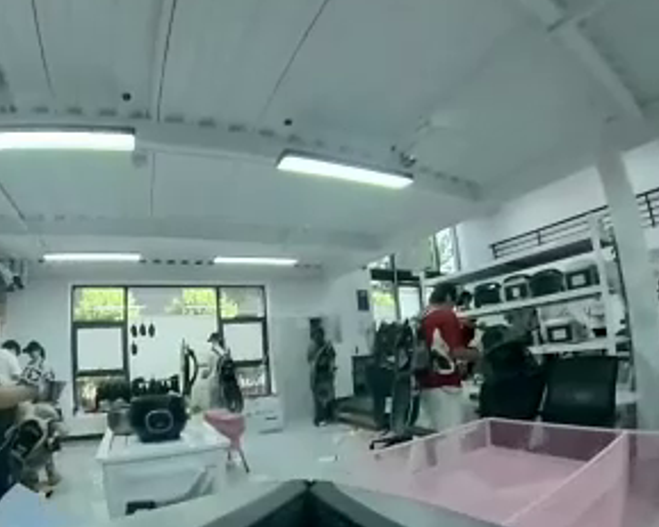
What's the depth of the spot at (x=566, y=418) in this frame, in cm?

about 177.3 cm

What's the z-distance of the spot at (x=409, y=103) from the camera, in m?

about 2.535 m

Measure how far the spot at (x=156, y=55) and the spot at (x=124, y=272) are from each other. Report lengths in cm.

about 388.5 cm

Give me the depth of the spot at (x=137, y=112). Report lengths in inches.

about 87.8 in

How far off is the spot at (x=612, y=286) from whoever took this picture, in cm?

about 240.7 cm

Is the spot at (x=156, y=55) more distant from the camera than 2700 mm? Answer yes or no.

no

